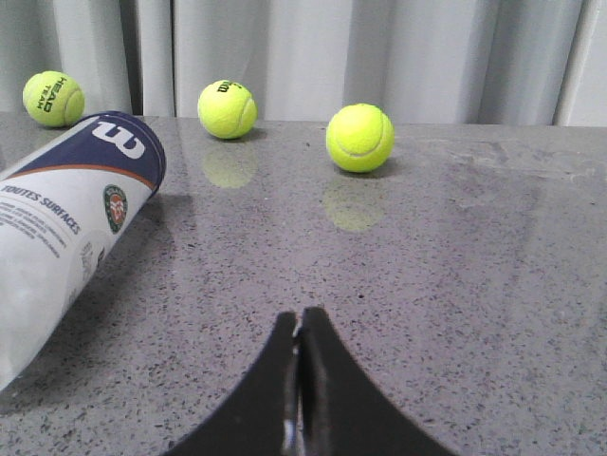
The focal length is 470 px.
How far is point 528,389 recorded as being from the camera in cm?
21.8

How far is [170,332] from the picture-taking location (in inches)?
9.61

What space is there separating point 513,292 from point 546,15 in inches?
19.04

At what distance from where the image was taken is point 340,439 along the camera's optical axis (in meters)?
0.063

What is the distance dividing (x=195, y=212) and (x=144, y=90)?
335 mm

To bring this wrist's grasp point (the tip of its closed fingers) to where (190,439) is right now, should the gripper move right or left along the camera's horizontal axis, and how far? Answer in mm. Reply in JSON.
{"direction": "left", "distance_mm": 18}

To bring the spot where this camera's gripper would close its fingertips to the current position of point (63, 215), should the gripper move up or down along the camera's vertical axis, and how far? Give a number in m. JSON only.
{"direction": "up", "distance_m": 0.033}

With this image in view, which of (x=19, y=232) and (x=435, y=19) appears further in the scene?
(x=435, y=19)

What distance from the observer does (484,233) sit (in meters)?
0.363

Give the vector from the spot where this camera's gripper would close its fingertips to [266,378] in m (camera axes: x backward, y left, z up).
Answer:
(0.036, 0.009, 0.004)

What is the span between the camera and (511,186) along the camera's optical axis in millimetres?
454

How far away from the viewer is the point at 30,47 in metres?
0.636

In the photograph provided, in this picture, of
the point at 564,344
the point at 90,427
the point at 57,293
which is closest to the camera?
the point at 90,427

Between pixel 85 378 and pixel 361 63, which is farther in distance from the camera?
pixel 361 63

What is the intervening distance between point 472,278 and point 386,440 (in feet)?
0.852

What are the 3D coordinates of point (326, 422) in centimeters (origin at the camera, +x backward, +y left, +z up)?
(-6.8, -0.4, -3.0)

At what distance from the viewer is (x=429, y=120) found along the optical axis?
0.677 meters

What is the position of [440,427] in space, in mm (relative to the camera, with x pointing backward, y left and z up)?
(-197, -59, -88)

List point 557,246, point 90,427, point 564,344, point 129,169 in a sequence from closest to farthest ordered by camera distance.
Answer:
point 90,427, point 564,344, point 129,169, point 557,246

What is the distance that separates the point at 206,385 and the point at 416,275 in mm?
154

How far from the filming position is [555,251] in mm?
340

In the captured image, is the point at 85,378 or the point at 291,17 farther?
the point at 291,17

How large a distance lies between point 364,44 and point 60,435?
574 millimetres

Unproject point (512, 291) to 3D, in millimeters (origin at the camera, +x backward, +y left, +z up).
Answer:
(-291, -131, -46)

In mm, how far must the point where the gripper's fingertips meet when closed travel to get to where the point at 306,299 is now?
159

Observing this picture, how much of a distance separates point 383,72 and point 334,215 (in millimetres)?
350

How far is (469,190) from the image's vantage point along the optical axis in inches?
17.42
